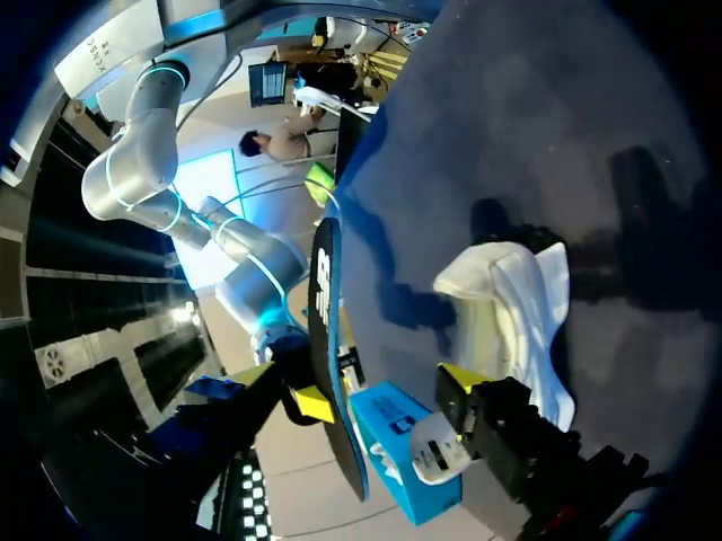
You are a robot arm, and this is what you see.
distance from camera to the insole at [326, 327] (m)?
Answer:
0.149 m
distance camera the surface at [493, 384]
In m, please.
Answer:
0.069 m
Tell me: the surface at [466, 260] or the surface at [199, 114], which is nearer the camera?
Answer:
The surface at [466, 260]
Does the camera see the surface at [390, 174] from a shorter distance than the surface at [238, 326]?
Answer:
Yes
